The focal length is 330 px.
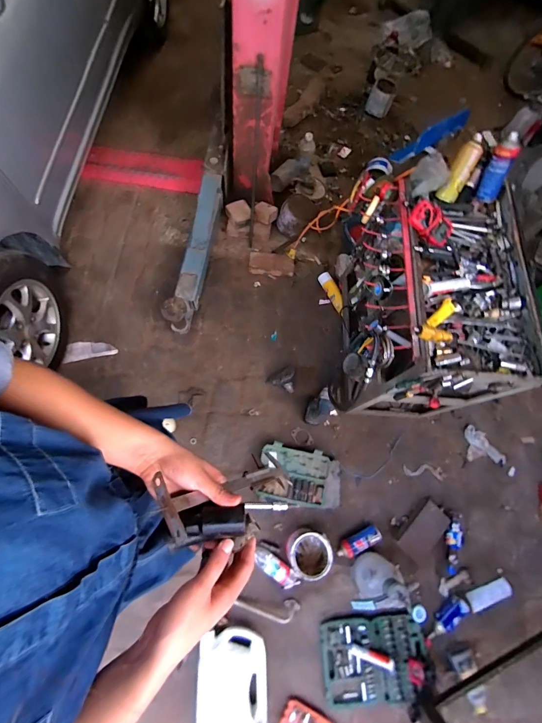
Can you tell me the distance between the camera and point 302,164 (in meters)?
1.852

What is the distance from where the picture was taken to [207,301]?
164.7cm

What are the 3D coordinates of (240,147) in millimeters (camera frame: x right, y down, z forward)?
(-141, -971, 1490)

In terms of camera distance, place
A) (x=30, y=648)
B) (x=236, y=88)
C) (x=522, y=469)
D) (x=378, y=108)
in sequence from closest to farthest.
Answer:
(x=30, y=648), (x=236, y=88), (x=522, y=469), (x=378, y=108)

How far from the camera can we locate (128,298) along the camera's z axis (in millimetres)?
1621

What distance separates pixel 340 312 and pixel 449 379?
791 mm

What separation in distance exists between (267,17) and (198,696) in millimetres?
2275

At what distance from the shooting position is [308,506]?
4.229 ft

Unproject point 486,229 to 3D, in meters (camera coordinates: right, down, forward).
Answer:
(0.674, -0.413, 1.027)

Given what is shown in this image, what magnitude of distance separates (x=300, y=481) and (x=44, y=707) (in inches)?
45.85

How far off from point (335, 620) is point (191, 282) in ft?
4.857

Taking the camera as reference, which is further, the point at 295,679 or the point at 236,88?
the point at 236,88

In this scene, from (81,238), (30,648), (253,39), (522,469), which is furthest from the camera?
(81,238)

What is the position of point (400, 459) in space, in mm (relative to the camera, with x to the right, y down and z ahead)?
(569, 430, 1457)

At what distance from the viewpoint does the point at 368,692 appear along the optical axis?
1.152m

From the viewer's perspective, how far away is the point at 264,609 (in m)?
1.223

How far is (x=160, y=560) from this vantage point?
59.7cm

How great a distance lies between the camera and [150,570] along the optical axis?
0.568m

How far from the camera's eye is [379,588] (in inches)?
43.67

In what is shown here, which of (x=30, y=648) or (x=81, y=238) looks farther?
(x=81, y=238)

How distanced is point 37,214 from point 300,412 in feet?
4.170

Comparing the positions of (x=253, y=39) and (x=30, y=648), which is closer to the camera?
(x=30, y=648)

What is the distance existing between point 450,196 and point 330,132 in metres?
1.462
